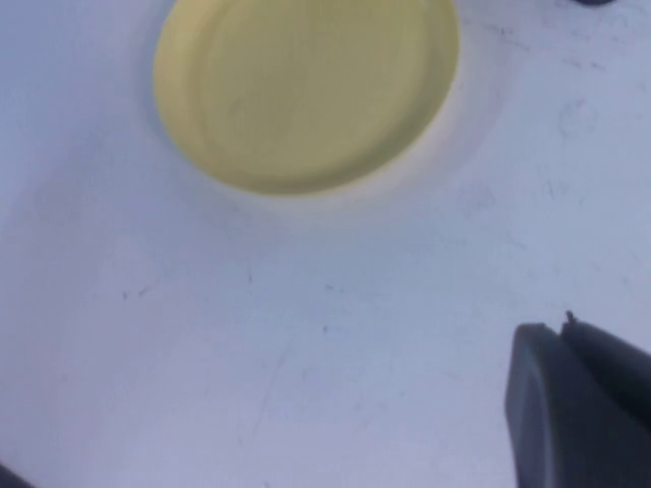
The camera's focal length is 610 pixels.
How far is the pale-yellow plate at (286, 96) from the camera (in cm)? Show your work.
Real size ≈ 18.3 cm
Edges: (156, 96), (445, 96)
Size in the image = 445 − 156 = 289 px
Distance from the camera = focal length × real size / size in the image = 610 × 18.3 / 289 = 38.6 cm
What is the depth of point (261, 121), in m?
0.39
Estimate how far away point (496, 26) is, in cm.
37.5
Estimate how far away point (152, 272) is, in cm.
38.8
